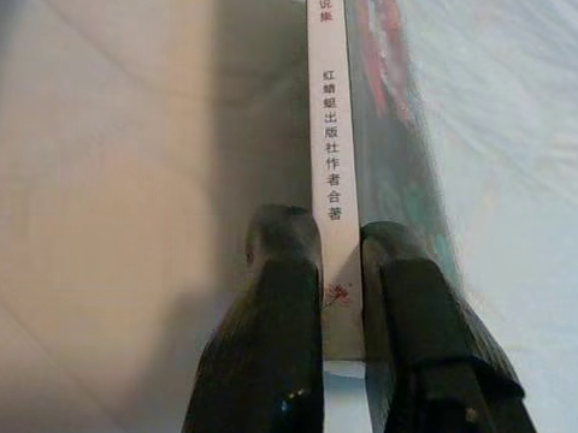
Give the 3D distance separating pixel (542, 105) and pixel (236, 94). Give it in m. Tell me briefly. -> The real-world distance between pixel (542, 105) and pixel (236, 94) is approximately 0.235 m.
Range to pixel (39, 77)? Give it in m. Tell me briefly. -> The distance between the lens and pixel (39, 77) is 0.174 m.
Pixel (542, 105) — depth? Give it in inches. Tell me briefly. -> The camera is separated from pixel (542, 105) by 13.1 in.
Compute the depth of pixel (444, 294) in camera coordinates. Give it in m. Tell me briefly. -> Pixel (444, 294) is at a depth of 0.071 m.
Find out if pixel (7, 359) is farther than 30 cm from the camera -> No.
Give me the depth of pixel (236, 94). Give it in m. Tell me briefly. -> Pixel (236, 94) lies at roughly 0.209 m from the camera.
